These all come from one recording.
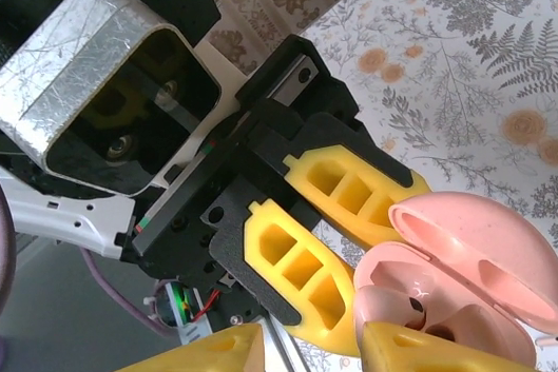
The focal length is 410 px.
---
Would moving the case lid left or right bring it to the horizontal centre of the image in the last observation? left
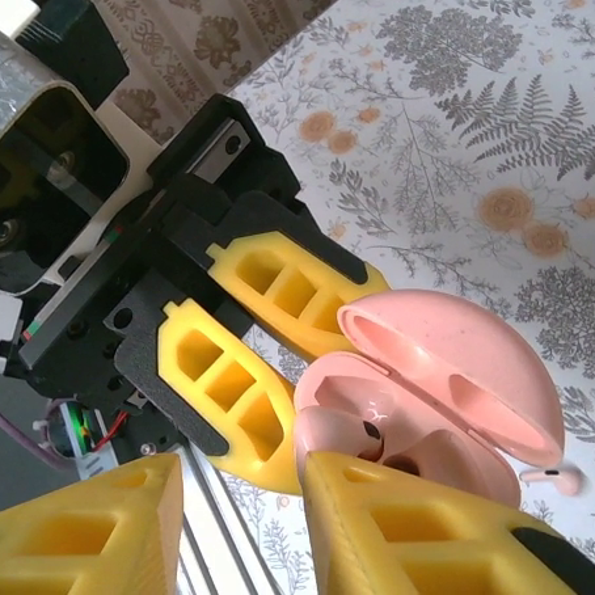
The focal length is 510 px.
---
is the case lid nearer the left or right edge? right
